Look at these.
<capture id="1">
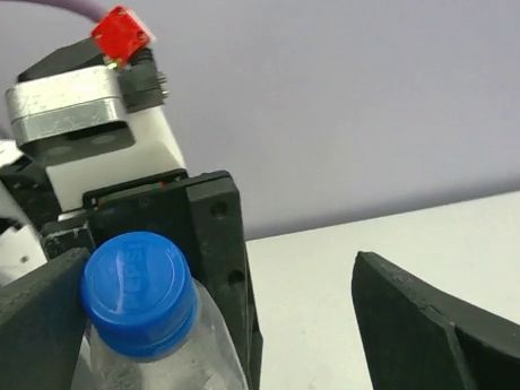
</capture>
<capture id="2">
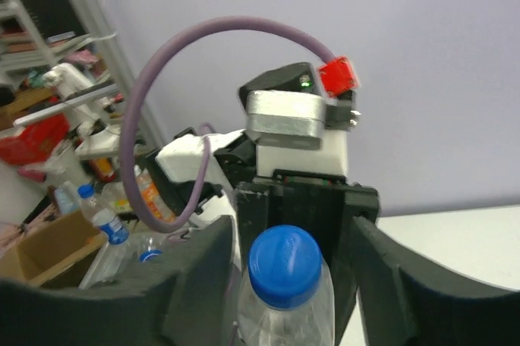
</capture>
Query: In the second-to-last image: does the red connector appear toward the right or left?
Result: left
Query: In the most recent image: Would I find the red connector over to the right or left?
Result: right
